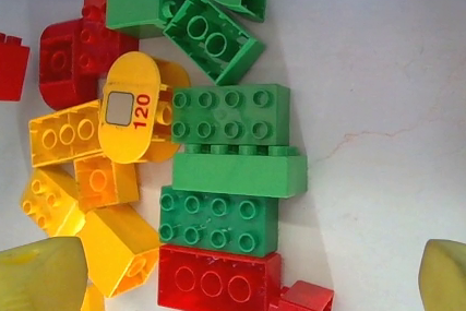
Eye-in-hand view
Rotate this picture by 180°. Which side is the green lego at (207, 220) on relative to the orange lego at (108, 182), left or right?
Answer:
left
In a Cartesian frame with y pointing up over the image, would subtracting the y of the long green brick at (234, 170) from the y of the green lego at (207, 220) give a positive or negative number?
Answer:
negative
If crop_x is updated from the green lego at (207, 220)'s center x to the orange lego at (108, 182)'s center x, does the crop move toward the right or left?
Answer:
left
Scanning upward from the bottom edge of the image, which of the long green brick at (234, 170) or the green lego at (207, 220) do you hit last?
Answer:
the long green brick
